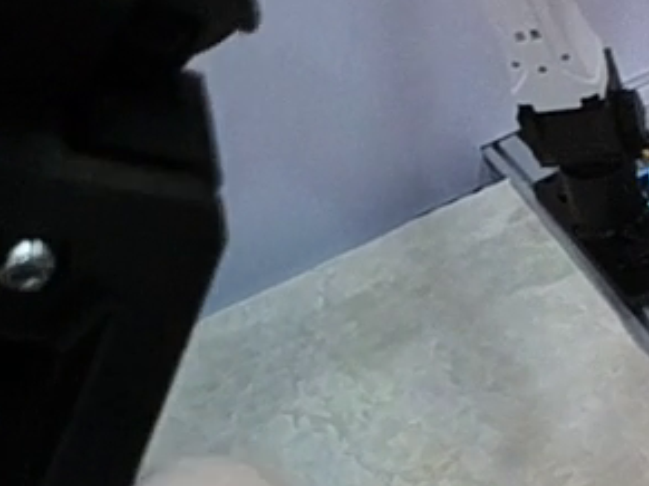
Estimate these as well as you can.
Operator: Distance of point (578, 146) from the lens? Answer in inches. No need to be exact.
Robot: 20 in from the camera.
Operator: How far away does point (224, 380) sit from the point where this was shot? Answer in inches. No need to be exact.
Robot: I'd say 26 in.
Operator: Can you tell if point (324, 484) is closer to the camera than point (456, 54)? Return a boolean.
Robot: True
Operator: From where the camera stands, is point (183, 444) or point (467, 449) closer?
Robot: Point (467, 449) is in front.
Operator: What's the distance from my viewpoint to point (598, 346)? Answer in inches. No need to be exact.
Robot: I'd say 20 in.
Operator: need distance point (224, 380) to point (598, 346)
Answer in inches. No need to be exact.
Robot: About 13 in.
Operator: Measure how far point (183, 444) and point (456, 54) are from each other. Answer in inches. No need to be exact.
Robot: About 18 in.
